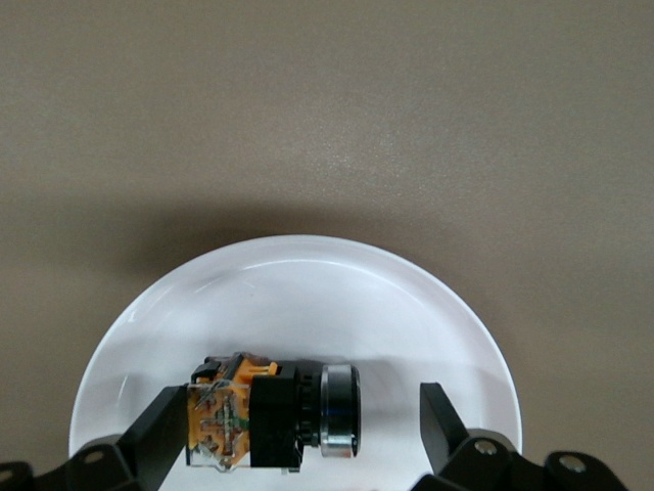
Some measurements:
Give me the depth of the white plate @ 296,297.
Options: 30.4 centimetres | 16.8 centimetres
16.8 centimetres
Tell me the distance between the orange switch @ 271,412 and the white plate @ 296,297.
Options: 7.0 centimetres | 10.7 centimetres | 3.0 centimetres | 4.6 centimetres
4.6 centimetres
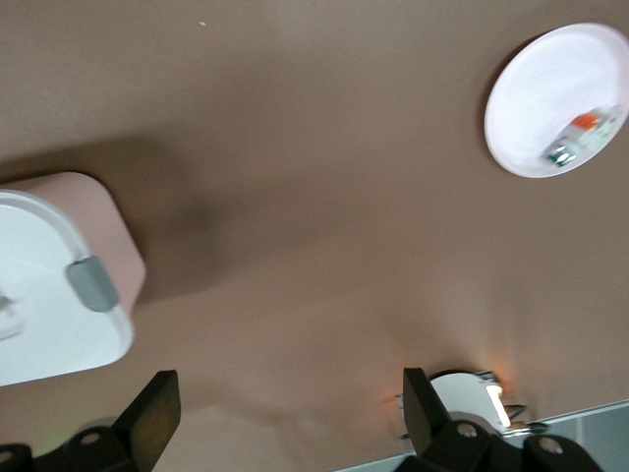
Give me the depth of the pink plate @ 560,97.
Options: 48.5 centimetres | 86.0 centimetres
48.5 centimetres
Tell me the distance between the pink plate @ 560,97 and the spot at pixel 197,47.
Options: 220.6 centimetres | 20.8 centimetres | 100.5 centimetres | 45.8 centimetres
45.8 centimetres
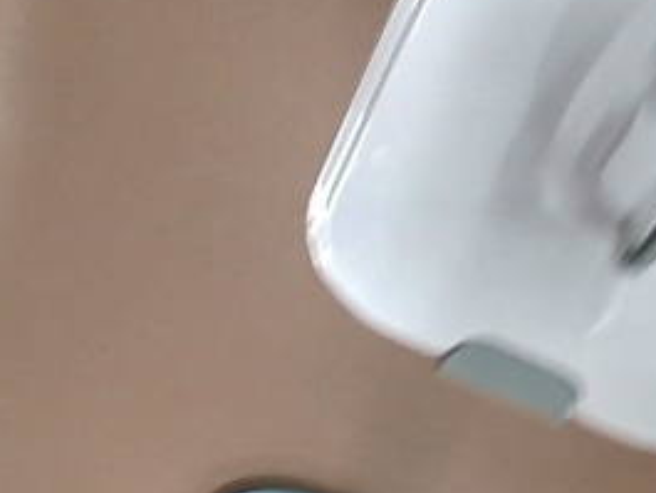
Give me the depth of the spot at pixel 649,479.
Options: 68.1 centimetres | 43.3 centimetres | 27.6 centimetres
68.1 centimetres
Tell me the distance between the spot at pixel 654,85 and the spot at pixel 115,491.
Options: 39.8 centimetres | 65.3 centimetres
65.3 centimetres
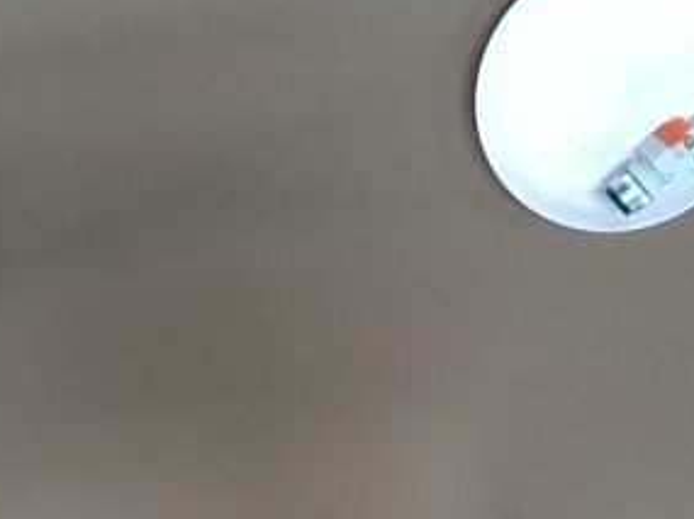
Give me the depth of the spot at pixel 558,505.
Options: 74.7 centimetres | 148.9 centimetres | 105.5 centimetres | 210.2 centimetres
74.7 centimetres
Tell me the distance between the spot at pixel 558,505 and the white plate @ 568,64.
Options: 34.2 centimetres | 136.4 centimetres | 272.4 centimetres | 68.3 centimetres
34.2 centimetres
